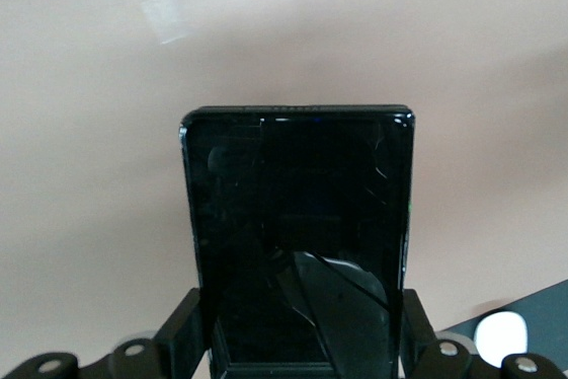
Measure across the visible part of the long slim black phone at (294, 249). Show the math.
Physical span: about 7.0 cm
Edge pixels: (195, 249), (405, 249)
Span in pixels = 405 - 195 = 210 px
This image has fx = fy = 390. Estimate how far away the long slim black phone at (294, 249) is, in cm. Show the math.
Distance from the camera = focal length * physical span / span in pixels = 390 * 7.0 / 210 = 13.0 cm
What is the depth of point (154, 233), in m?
0.346
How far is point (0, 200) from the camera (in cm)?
31.2
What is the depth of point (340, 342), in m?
0.138
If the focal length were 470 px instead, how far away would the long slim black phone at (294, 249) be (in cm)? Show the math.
Distance from the camera = focal length * physical span / span in pixels = 470 * 7.0 / 210 = 15.7 cm
